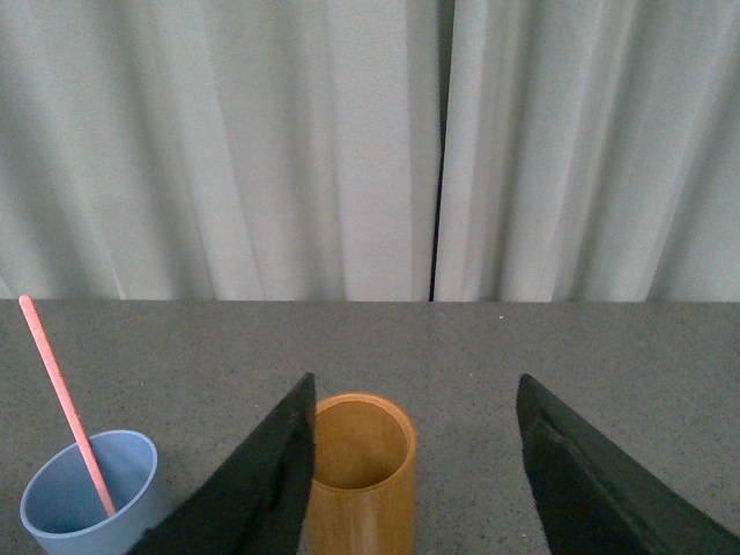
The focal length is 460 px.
Tool tip up/down in camera frame to the blue cup at column 63, row 513: down
the blue cup at column 63, row 513 forward distance from tips along the gripper's pointing direction: 11.3 cm
the blue cup at column 63, row 513 horizontal side vs hand: left
